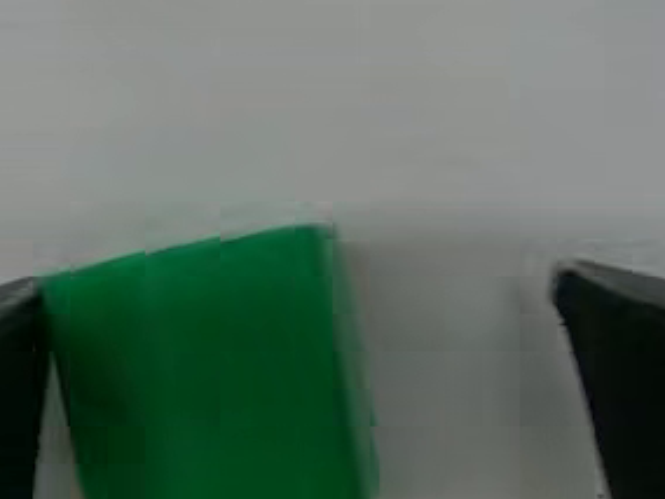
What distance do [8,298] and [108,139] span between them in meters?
0.024

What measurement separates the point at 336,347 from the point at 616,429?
0.102 feet

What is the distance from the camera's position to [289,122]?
11.0 cm

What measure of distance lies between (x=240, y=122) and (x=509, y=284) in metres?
0.038

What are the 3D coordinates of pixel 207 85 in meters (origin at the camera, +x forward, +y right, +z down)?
(0.108, -0.015, -0.020)

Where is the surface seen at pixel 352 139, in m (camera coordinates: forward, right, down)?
(0.112, 0.002, -0.013)

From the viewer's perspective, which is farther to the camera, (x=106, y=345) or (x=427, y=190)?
(x=427, y=190)

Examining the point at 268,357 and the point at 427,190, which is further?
the point at 427,190

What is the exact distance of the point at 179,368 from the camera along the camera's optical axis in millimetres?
85

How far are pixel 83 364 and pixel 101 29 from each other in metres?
0.041

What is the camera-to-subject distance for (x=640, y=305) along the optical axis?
88 mm

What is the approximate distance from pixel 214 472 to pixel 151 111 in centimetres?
4.4

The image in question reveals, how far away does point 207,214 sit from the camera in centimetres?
10.6

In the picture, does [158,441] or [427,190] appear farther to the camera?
[427,190]

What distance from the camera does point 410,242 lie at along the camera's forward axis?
112 mm

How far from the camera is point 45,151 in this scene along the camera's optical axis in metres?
0.103

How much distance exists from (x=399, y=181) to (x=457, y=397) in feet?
0.087

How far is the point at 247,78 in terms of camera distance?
0.110 meters

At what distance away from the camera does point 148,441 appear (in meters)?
0.087

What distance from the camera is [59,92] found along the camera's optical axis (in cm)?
10.4

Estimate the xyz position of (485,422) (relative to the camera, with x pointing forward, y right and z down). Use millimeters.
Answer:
(111, 18, 20)
